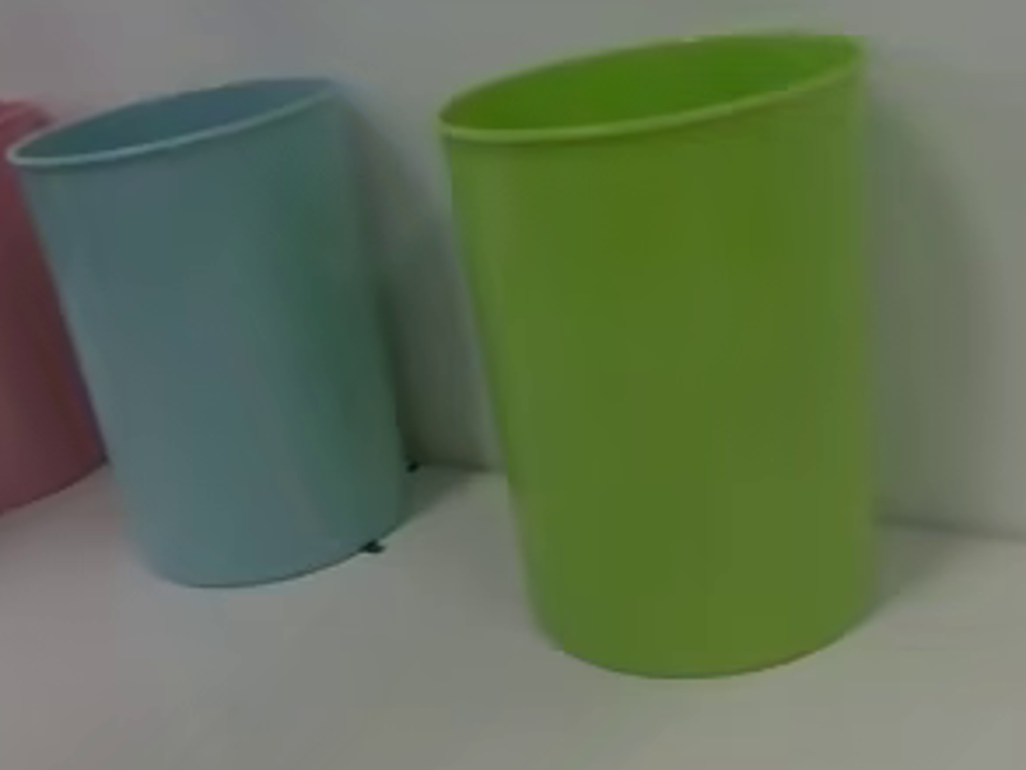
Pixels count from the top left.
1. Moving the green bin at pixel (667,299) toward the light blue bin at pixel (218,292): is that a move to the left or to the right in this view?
left
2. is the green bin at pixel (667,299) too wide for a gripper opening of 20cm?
no
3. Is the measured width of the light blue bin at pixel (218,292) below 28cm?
yes
